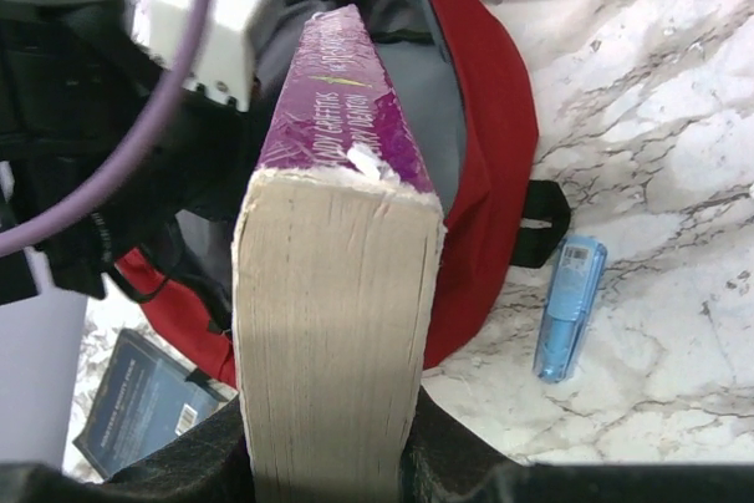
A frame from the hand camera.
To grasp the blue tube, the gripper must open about 24mm.
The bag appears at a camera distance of 320mm.
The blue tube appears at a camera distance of 307mm.
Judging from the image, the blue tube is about 86mm long.
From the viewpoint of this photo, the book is 67mm away.
